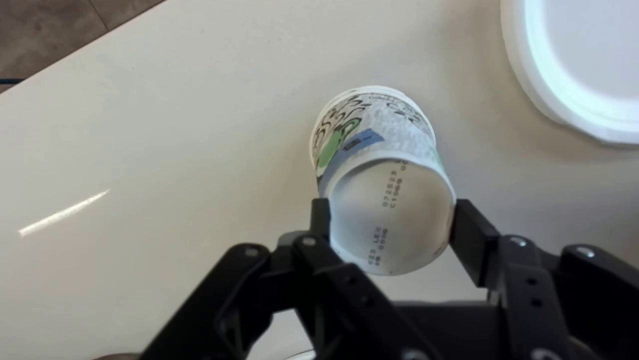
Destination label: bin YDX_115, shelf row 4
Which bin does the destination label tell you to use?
Bin YDX_115
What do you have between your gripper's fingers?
A paper cup
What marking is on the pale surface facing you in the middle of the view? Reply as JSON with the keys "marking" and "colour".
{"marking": "printed letters and numbers", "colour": "dark grey"}
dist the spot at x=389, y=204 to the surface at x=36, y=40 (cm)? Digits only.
128.2
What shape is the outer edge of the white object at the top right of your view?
Its visible edge is rounded.
